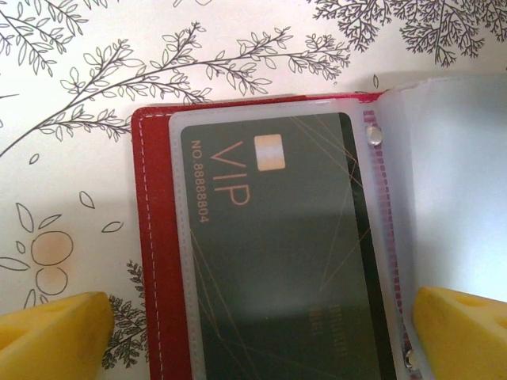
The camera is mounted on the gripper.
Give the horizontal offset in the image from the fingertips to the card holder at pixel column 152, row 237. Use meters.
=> Left 0.033 m.
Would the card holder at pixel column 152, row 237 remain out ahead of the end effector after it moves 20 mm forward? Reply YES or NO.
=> NO.
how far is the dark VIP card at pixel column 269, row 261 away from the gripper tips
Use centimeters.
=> 1.3 cm.
